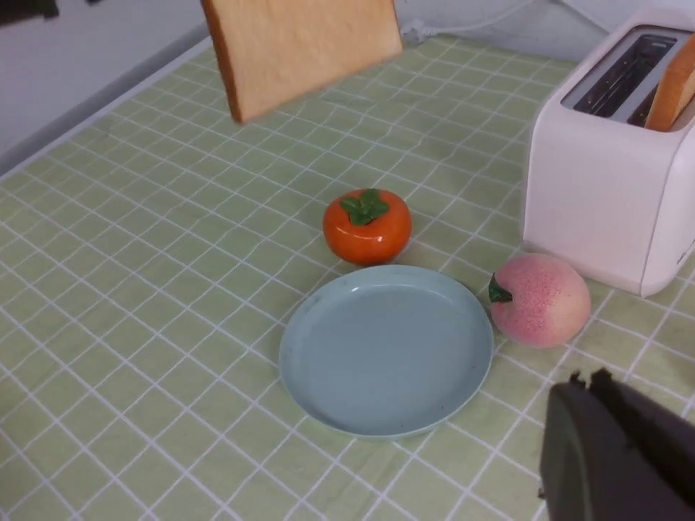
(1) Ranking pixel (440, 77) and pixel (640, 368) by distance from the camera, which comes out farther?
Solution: Pixel (440, 77).
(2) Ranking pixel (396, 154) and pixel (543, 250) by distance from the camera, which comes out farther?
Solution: Pixel (396, 154).
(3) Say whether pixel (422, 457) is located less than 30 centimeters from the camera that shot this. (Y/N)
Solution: N.
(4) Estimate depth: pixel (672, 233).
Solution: 50.5 centimeters.
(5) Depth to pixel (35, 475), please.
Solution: 56.2 centimeters.
